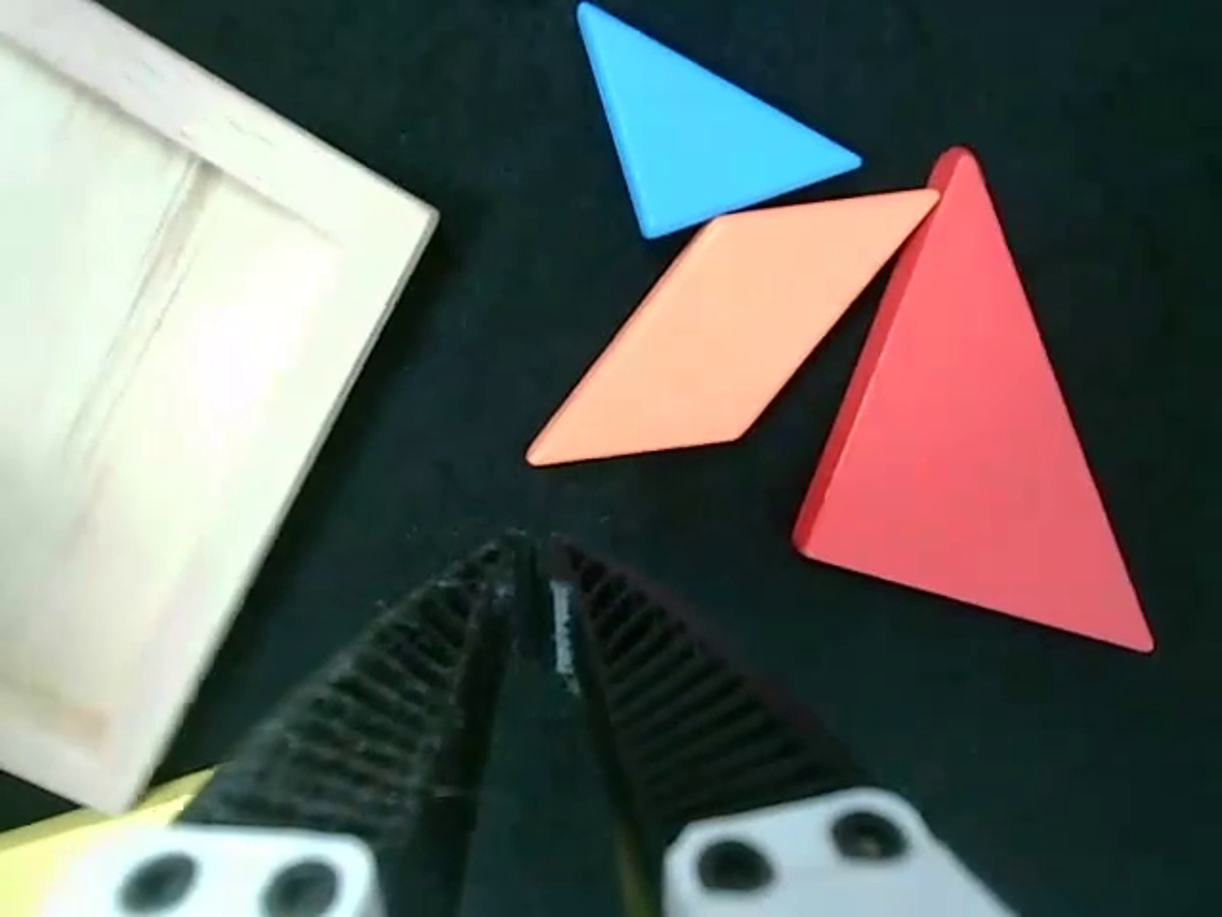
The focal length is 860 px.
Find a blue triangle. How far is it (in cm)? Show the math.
Position in the image: (699, 136)
Opposite edges: (639, 226), (723, 78)
Span in the image = √((723 - 639)² + (226 - 78)²) = 170 px
True span ≈ 2.6 cm
Depth = focal length × true span / span in the image = 860 × 2.6 / 170 = 13.2 cm
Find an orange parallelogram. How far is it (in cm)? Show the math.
Position in the image: (737, 323)
Opposite edges: (666, 271), (791, 376)
Span in the image = √((791 - 666)² + (376 - 271)²) = 163 px
True span ≈ 2.7 cm
Depth = focal length × true span / span in the image = 860 × 2.7 / 163 = 14.2 cm
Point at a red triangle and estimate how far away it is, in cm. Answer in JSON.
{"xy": [963, 419], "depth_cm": 14.9}
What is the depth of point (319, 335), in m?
0.142
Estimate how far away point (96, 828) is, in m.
0.160
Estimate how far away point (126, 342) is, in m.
0.141
